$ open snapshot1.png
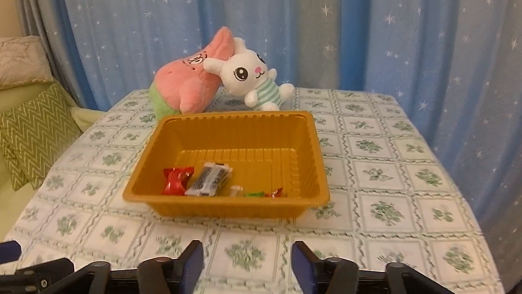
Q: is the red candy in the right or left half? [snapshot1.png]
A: left
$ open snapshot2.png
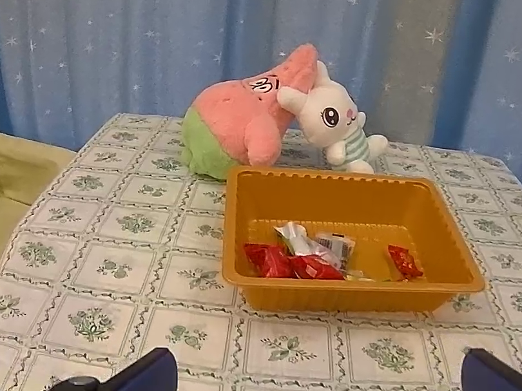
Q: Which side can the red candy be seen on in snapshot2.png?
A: right
